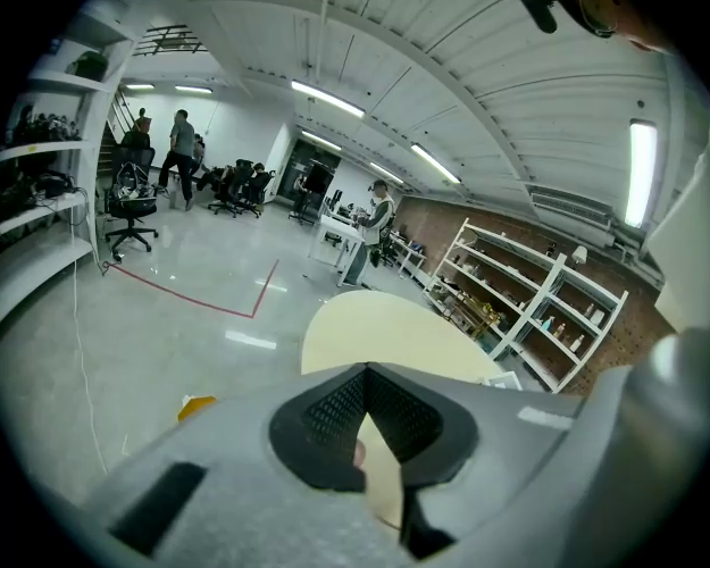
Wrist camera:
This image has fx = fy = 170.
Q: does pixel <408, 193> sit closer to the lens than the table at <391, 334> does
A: No
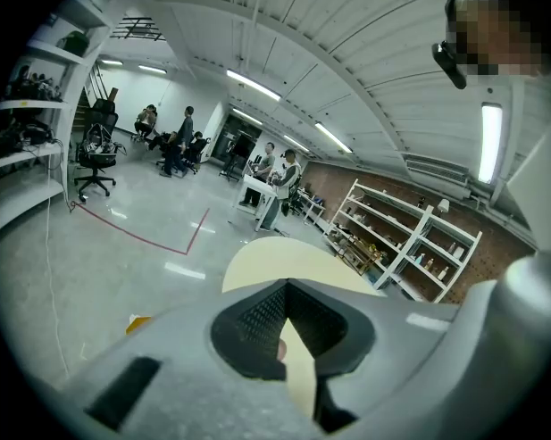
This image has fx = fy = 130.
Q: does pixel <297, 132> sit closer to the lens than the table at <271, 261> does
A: No
